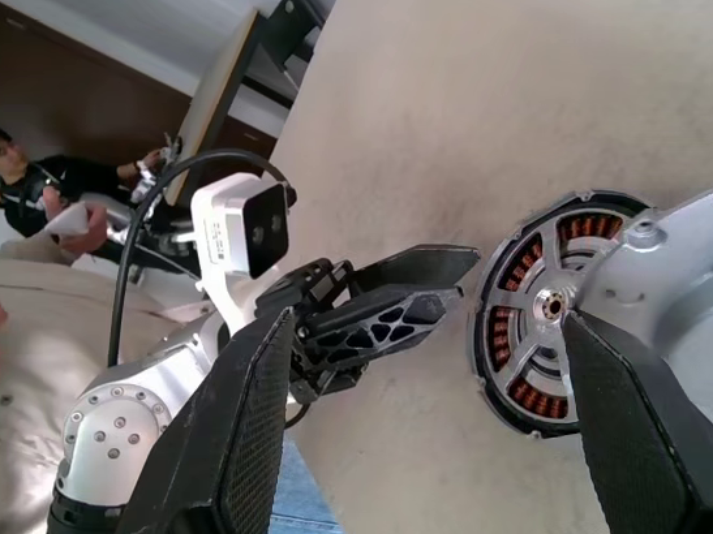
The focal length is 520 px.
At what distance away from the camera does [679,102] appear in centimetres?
20.1

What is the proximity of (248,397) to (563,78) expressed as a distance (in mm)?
255

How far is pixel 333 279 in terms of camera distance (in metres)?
0.263

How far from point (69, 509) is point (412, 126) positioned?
0.332 m

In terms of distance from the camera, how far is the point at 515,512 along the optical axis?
8.06 inches

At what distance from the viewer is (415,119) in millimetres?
403

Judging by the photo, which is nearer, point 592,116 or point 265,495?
point 265,495

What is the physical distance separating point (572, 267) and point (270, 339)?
0.132 meters

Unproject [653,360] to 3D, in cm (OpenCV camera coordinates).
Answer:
(4.6, 1.4, 7.9)

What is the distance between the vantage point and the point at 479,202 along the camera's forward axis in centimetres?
29.4

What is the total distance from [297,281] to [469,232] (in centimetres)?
10.8

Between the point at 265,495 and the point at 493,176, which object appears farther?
the point at 493,176

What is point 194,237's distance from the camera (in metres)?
0.260

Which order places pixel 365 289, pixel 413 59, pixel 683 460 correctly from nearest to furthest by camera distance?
pixel 683 460 → pixel 365 289 → pixel 413 59

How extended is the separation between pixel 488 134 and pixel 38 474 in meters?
0.518

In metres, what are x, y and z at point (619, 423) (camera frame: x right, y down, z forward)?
(0.041, 0.024, 0.079)

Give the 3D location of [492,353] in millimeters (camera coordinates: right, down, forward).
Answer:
(54, 34, 206)

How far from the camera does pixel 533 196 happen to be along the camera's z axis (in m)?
0.256

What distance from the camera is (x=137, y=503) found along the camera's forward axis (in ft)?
0.209

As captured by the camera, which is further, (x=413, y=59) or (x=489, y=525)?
(x=413, y=59)

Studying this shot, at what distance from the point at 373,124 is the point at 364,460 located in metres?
0.299

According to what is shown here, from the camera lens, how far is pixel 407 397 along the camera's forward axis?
0.944 ft

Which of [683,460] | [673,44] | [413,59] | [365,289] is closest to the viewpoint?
[683,460]
